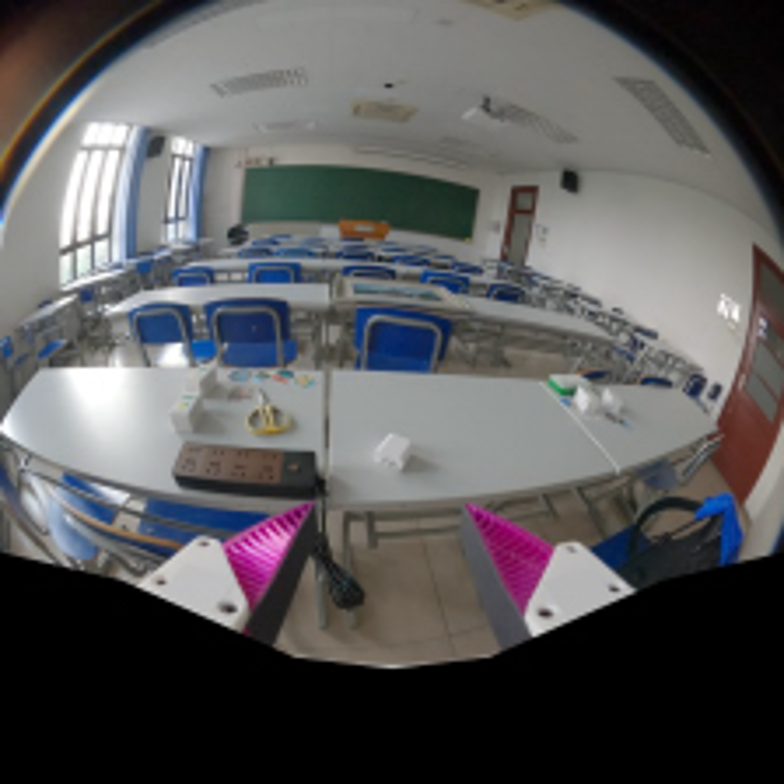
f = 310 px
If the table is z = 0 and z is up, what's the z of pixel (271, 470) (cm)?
3.0

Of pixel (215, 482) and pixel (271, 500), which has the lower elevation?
pixel (271, 500)

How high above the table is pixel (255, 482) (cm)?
3.0

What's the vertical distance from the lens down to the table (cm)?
35.6

